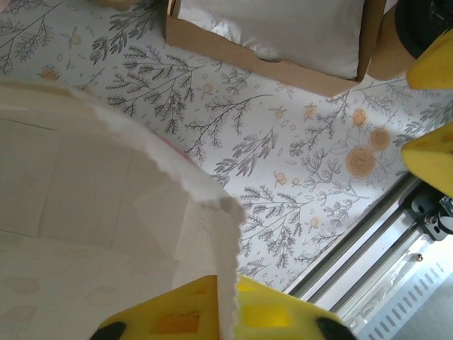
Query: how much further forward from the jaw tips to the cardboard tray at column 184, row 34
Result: 260 mm
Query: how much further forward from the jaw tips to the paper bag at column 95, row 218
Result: 172 mm
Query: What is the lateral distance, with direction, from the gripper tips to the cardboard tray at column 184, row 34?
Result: 35 mm left
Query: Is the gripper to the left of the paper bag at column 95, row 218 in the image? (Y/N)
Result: N
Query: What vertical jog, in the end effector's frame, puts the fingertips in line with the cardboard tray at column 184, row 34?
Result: 77 mm up
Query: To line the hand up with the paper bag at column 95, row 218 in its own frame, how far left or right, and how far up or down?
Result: 120 mm left and 86 mm down
